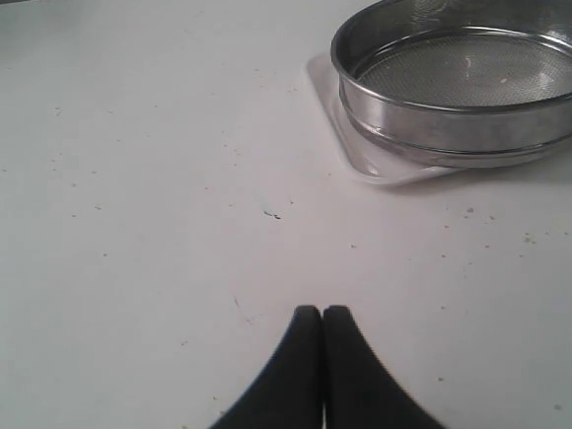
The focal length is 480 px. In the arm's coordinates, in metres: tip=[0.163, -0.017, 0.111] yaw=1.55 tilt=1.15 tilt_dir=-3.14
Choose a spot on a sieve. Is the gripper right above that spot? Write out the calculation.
Sieve: at (465, 81)
Spot straight below the gripper: below the image
Offset right in the image ≈ 0.119 m
Offset up in the image ≈ 0.300 m
Image right, in the arm's axes = (cos(yaw), sin(yaw)) = (cos(1.55), sin(1.55)) = (0.021, 1.000)
Image up, in the arm's axes = (-sin(yaw), cos(yaw)) = (-1.000, 0.021)
Move = offset right · image right + offset up · image up = 0.119 · (0.021, 1.000) + 0.300 · (-1.000, 0.021) = (-0.298, 0.125) m
New position = tip + move = (0.163, -0.017) + (-0.298, 0.125) = (-0.135, 0.108) m
Distance to move = √((-0.298)² + 0.125²) = 0.323 m
Lined up (within 0.02 m)? 0.323 ≥ 0.02, so no
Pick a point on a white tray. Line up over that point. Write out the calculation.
White tray: at (367, 162)
Spot straight below the gripper: below the image
Offset right in the image ≈ 0.032 m
Offset up in the image ≈ 0.214 m
Image right, in the arm's axes = (cos(yaw), sin(yaw)) = (cos(1.55), sin(1.55)) = (0.021, 1.000)
Image up, in the arm's axes = (-sin(yaw), cos(yaw)) = (-1.000, 0.021)
Move = offset right · image right + offset up · image up = 0.032 · (0.021, 1.000) + 0.214 · (-1.000, 0.021) = (-0.213, 0.036) m
New position = tip + move = (0.163, -0.017) + (-0.213, 0.036) = (-0.050, 0.019) m
Distance to move = √((-0.213)² + 0.036²) = 0.216 m
Lined up before moving (within 0.02 m)? 0.216 ≥ 0.02, so no
